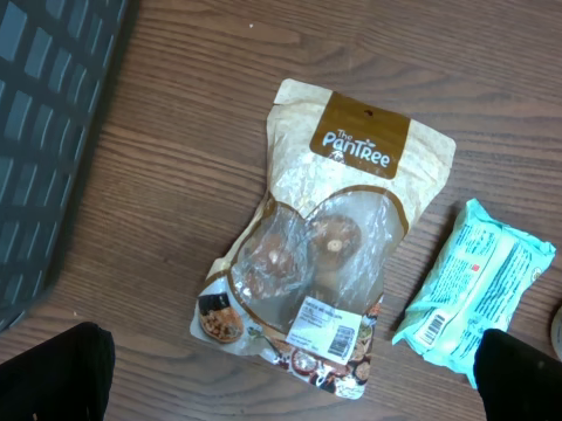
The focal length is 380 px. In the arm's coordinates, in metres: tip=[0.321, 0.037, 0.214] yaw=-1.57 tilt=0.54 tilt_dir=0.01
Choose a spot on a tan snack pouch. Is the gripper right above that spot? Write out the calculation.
Tan snack pouch: pixel (287, 305)
Going straight down, the gripper lands at: (289, 277)
Error right in the image ~ -0.002 m
Error up in the image ~ -0.021 m
Image right, in the arm's axes = (cos(yaw), sin(yaw)) = (cos(-1.57), sin(-1.57)) = (0.001, -1.000)
Image up, in the arm's axes = (-sin(yaw), cos(yaw)) = (1.000, 0.001)
Move = error right * image right + error up * image up = -0.002 * (0.001, -1.000) + (-0.021) * (1.000, 0.001) = (-0.021, 0.002) m
Target = tip + move = (0.321, 0.037) + (-0.021, 0.002) = (0.300, 0.039) m
Distance to move = sqrt((-0.021)**2 + 0.002**2) = 0.021 m
Lined up (within 0.02 m)? 0.021 >= 0.02, so no
